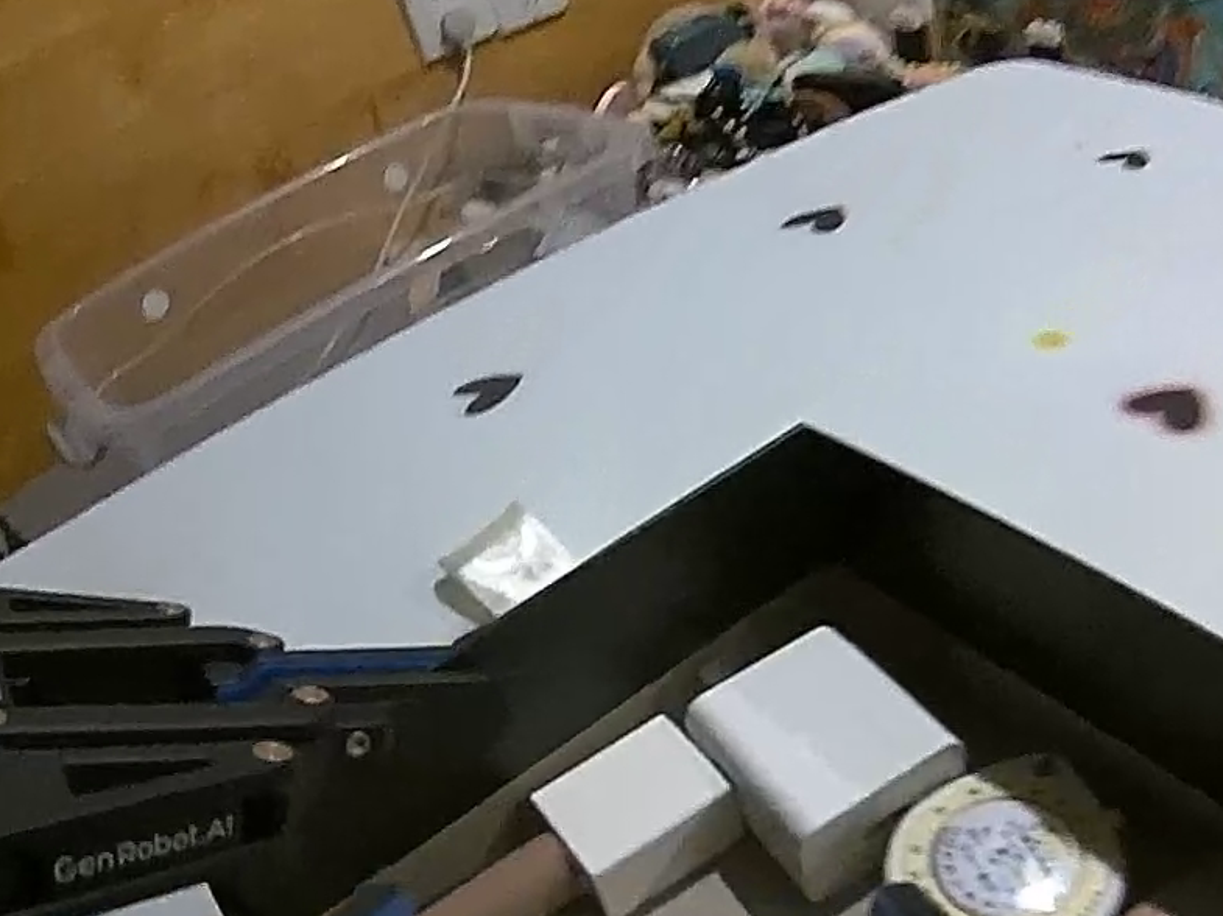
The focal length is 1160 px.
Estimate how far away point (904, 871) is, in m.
0.242
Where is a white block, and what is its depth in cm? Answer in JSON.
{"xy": [821, 743], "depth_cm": 26.1}
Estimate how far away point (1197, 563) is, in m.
0.317
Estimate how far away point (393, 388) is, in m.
0.501
